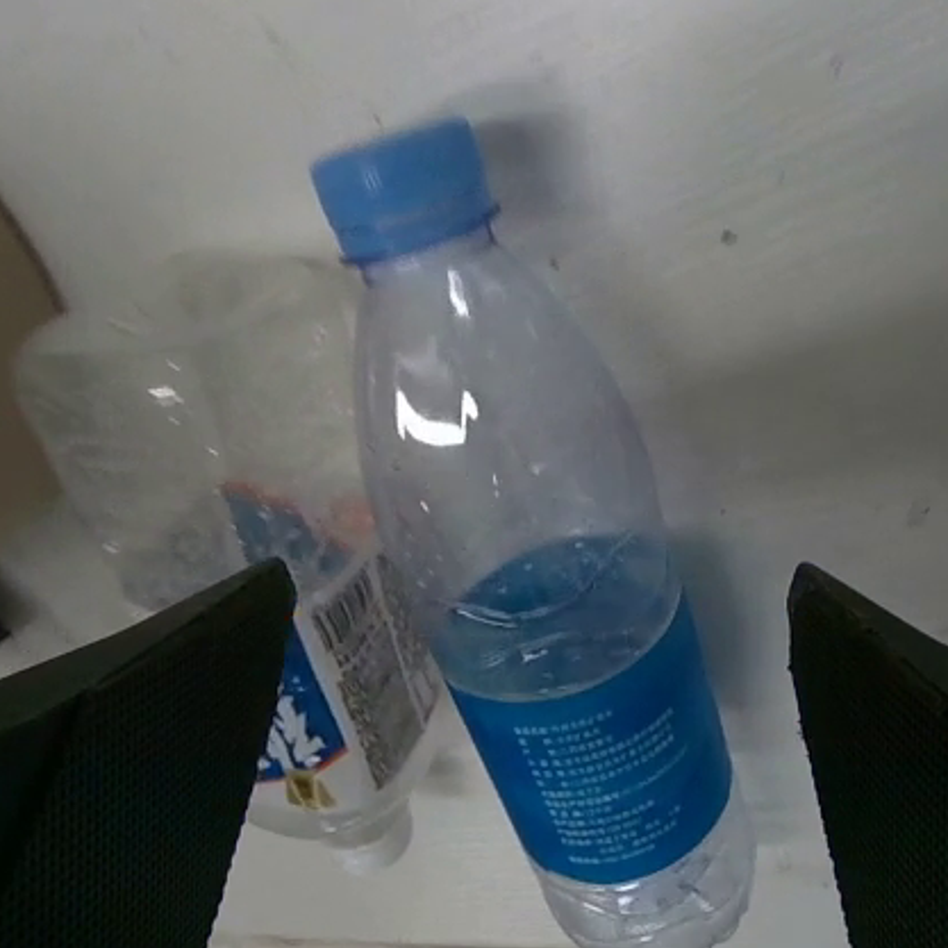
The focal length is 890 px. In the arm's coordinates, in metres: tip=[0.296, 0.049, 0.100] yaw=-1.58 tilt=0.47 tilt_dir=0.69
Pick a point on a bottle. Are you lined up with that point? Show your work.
Bottle: at (508, 469)
Going straight down, the gripper lands at: (659, 388)
Error right in the picture: about -0.024 m
Error up in the picture: about -0.007 m
Picture right, in the arm's axes = (cos(yaw), sin(yaw)) = (cos(-1.58), sin(-1.58)) = (-0.009, -1.000)
Picture up, in the arm's axes = (-sin(yaw), cos(yaw)) = (1.000, -0.009)
Move = error right * picture right + error up * picture up = -0.024 * (-0.009, -1.000) + (-0.007) * (1.000, -0.009) = (-0.007, 0.024) m
Goal = tip + move = (0.296, 0.049) + (-0.007, 0.024) = (0.289, 0.073) m
Distance to move = sqrt((-0.007)^2 + 0.024^2) = 0.025 m
Lined up (within 0.02 m)? 0.025 >= 0.02, so no
